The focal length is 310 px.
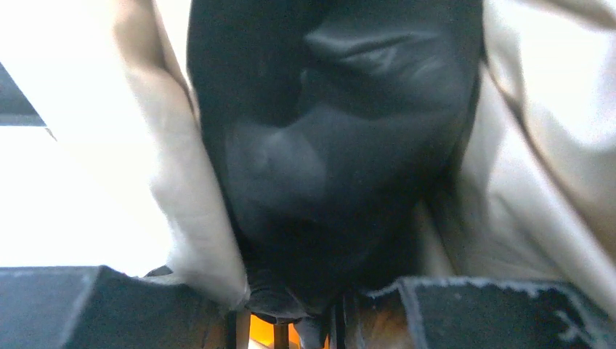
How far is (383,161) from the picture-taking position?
0.209 feet

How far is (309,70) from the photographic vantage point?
2.56 inches

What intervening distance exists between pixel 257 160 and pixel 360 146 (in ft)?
0.070

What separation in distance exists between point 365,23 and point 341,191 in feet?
0.109

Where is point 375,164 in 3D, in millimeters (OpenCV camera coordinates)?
(14, -2, 64)

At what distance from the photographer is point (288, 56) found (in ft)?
0.207

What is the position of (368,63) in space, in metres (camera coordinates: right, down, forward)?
(0.012, -0.023, 0.063)

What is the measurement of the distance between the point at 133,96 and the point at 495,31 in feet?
0.244

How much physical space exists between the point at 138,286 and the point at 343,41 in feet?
0.180

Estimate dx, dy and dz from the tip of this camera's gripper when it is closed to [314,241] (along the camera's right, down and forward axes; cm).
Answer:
(0.8, -0.3, -8.0)

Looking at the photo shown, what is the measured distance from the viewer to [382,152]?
0.063 metres

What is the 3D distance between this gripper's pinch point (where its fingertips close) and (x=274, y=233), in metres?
0.081

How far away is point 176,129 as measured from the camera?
6.5cm

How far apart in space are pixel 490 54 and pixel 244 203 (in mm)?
61

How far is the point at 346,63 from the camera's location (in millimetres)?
63

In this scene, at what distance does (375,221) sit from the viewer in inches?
2.68

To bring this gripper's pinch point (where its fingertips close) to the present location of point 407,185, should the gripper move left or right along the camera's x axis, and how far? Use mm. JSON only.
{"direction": "right", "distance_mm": 27}

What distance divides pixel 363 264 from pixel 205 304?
3.6 centimetres

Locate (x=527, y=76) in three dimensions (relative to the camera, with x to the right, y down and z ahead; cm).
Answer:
(4.4, -2.0, 6.2)

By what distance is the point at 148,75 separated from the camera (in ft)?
0.207

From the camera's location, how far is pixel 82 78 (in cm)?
6.1
